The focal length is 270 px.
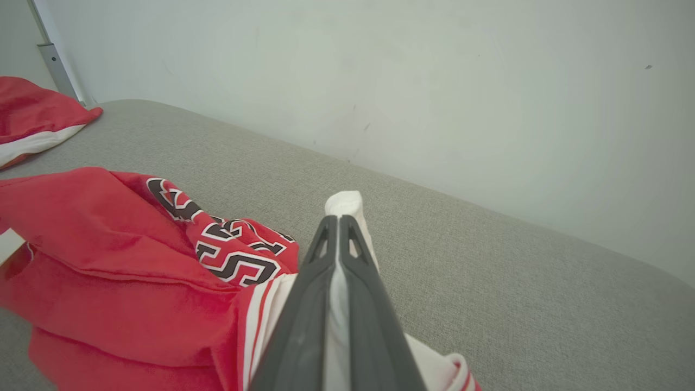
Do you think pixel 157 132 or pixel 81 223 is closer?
pixel 81 223

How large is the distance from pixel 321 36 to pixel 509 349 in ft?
1.716

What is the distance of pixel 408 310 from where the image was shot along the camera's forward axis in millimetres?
209

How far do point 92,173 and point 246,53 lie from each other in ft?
1.476

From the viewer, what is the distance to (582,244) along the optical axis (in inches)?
13.00

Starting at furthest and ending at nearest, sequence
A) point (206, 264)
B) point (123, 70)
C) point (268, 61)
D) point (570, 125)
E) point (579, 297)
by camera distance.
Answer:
point (123, 70)
point (268, 61)
point (570, 125)
point (579, 297)
point (206, 264)

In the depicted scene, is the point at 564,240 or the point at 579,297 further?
the point at 564,240

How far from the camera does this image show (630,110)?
14.00 inches

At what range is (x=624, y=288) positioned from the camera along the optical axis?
0.876 ft

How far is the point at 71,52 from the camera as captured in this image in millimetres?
811

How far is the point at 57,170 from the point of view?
29.8cm

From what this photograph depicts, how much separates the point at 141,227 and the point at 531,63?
0.508m

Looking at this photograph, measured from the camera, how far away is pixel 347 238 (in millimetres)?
86

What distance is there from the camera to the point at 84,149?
1.113ft

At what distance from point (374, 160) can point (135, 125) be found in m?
0.424

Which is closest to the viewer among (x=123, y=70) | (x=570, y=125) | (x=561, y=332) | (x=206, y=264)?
(x=206, y=264)

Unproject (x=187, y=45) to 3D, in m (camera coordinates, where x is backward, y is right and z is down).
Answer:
(-0.612, -0.372, -0.349)

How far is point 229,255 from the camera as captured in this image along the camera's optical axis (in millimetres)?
169

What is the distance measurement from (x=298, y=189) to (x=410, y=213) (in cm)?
13.5

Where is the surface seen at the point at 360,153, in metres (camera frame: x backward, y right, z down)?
(-0.571, 0.031, -0.086)

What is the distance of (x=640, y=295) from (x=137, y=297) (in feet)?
1.468

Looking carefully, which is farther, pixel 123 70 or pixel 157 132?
pixel 123 70

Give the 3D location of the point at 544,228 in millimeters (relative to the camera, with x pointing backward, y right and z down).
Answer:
(-350, 266, 47)
